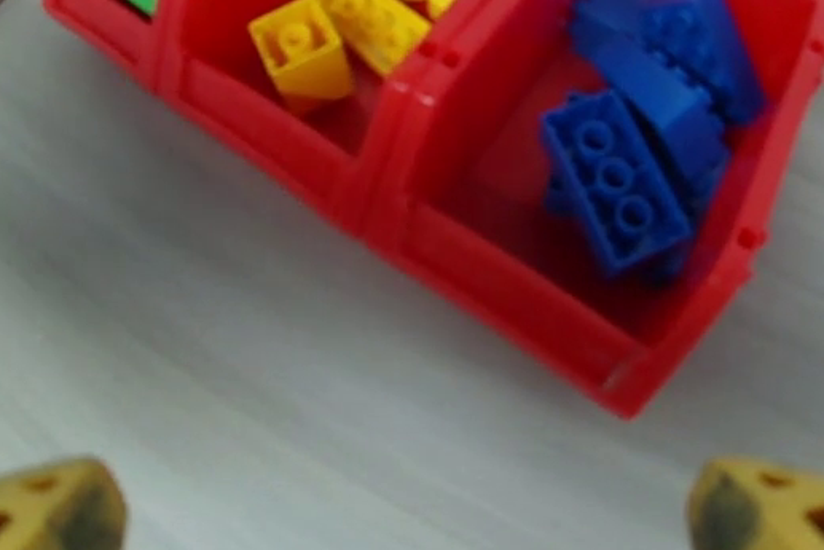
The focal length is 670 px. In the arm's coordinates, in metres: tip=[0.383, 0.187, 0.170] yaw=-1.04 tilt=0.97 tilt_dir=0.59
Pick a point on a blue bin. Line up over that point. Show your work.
Blue bin: at (529, 302)
Where the gripper would land: (464, 506)
Offset right in the picture ~ 0.026 m
Offset up in the picture ~ 0.068 m
Picture right, in the arm's axes = (cos(yaw), sin(yaw)) = (cos(-1.04), sin(-1.04)) = (0.506, -0.862)
Picture up, in the arm's axes = (-sin(yaw), cos(yaw)) = (0.862, 0.506)
Move = offset right * picture right + offset up * picture up = 0.026 * (0.506, -0.862) + 0.068 * (0.862, 0.506) = (0.072, 0.012) m
Goal = tip + move = (0.383, 0.187) + (0.072, 0.012) = (0.455, 0.199) m
Length of the move = sqrt(0.072**2 + 0.012**2) = 0.073 m
Already lined up (within 0.02 m)? 0.073 >= 0.02, so no
